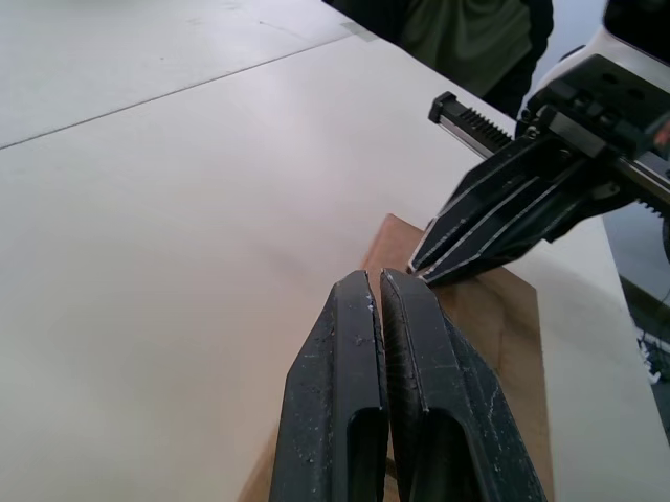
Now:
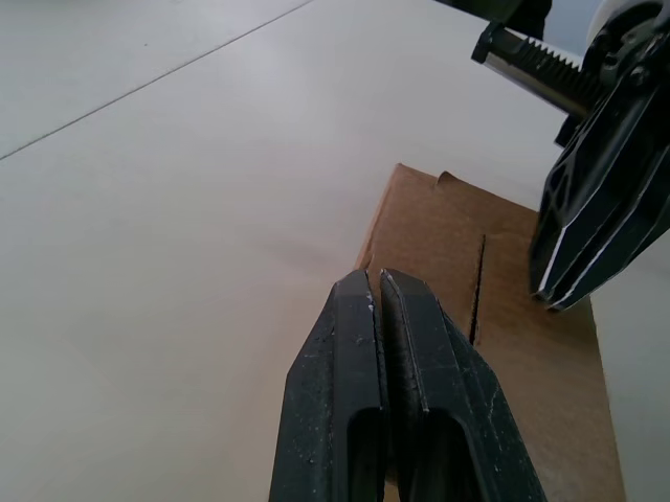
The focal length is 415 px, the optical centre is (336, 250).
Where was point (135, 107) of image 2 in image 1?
[144, 117]
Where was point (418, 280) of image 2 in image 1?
on the gripper
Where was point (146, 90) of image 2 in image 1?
[155, 102]
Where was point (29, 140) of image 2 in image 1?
[36, 132]
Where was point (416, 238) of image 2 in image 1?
hidden
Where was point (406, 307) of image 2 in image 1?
on the gripper
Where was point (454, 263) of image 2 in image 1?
hidden
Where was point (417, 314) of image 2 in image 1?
on the gripper
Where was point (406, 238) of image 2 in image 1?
hidden
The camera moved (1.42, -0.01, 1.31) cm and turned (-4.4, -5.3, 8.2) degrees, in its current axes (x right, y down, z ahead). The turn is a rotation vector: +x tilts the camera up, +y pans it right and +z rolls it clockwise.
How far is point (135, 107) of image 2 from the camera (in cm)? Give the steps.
Match in image 1: (144, 117)
Lens distortion: small
Without the rotation = (144, 117) rotated by (4.4, 5.3, -8.2) degrees = (166, 113)
Disparity in x = 166 - 135 = 31 px
Pixels from centre = 166 - 336 = -170 px
Depth = (focal length * move right - pixels from centre * move ahead) / disparity = (415 * 1.42 - (-170) * 1.31) / 31 = (589.3 - (-222.7)) / 31 = 812 / 31 = 26.2 cm
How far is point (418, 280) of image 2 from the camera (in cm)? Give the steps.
Match in image 1: it moves with the camera, so can't triangulate
Estimated depth ≈ 8.5 cm
